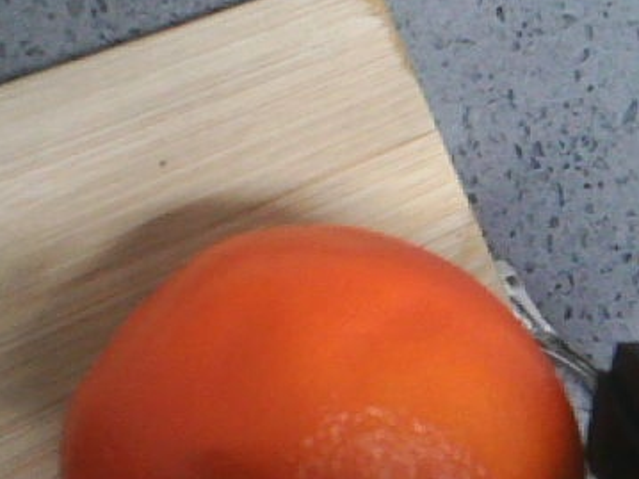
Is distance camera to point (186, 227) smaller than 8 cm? no
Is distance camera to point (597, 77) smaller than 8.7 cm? no
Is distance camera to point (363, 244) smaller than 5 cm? no
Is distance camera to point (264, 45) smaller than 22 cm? yes
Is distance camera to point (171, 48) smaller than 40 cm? yes
